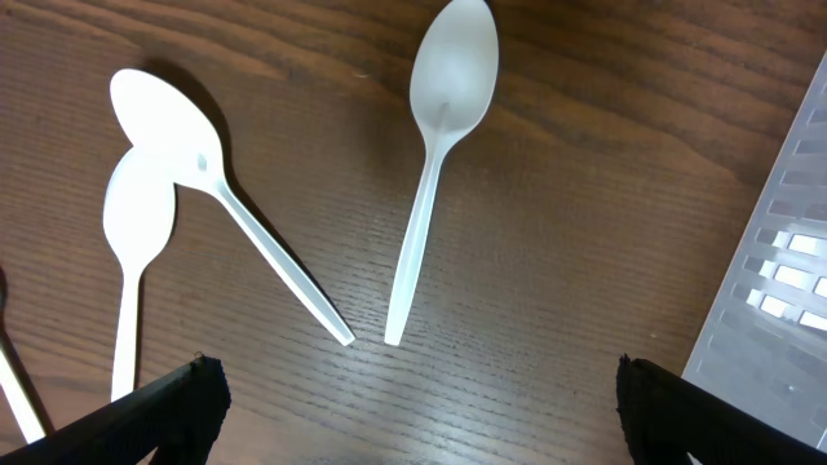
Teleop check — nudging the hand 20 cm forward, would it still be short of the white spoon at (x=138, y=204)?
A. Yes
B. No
B
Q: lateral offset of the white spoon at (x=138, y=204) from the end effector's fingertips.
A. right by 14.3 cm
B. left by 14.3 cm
B
